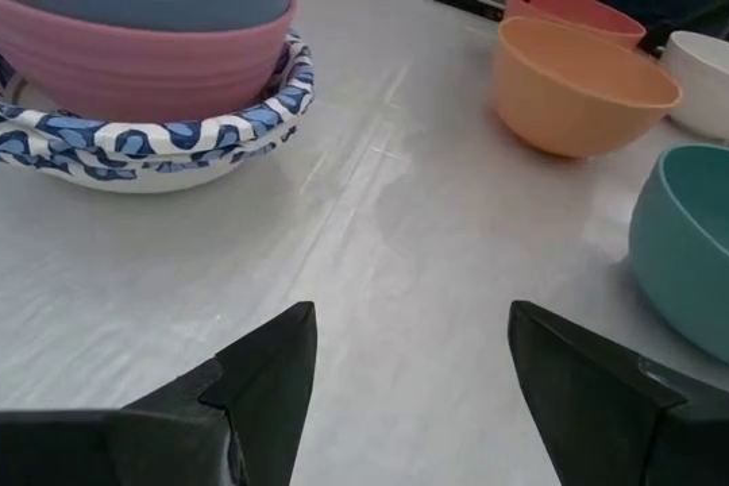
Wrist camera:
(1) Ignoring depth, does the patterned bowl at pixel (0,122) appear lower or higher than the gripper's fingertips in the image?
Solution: The patterned bowl at pixel (0,122) is higher in the image.
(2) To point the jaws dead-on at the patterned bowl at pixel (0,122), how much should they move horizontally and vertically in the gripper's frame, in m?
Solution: Go 0.158m left and 0.043m up.
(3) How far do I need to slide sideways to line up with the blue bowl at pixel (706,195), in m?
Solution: 0.220m right, more or less.
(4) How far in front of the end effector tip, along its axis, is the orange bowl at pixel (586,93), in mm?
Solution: Around 249mm to go.
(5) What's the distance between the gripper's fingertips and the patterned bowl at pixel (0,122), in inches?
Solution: 7.2in away.
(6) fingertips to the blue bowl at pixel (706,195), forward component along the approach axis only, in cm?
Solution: Close to 19.6cm.
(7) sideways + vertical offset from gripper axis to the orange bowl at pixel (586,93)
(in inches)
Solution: Go 5.9in right and 2.0in up.
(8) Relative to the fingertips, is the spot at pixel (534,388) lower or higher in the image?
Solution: The spot at pixel (534,388) is lower in the image.
